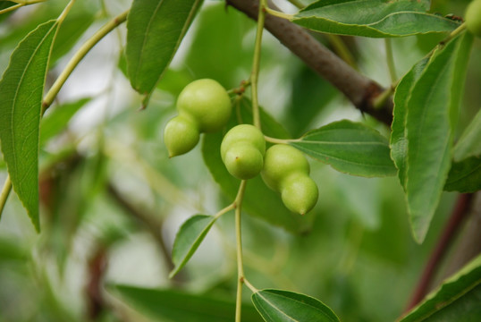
The length of the background leaf seen at 433,130 is about 57 mm.
The span of the cluster of green fruit seen at 240,145 along its longest direction is 55 mm.
The unripe fruit seen at 290,177 measures 14 mm across.
The background leaf seen at 433,130 sits 225 mm from the camera.
From the lens, the cluster of green fruit seen at 240,145 is about 250 mm away.
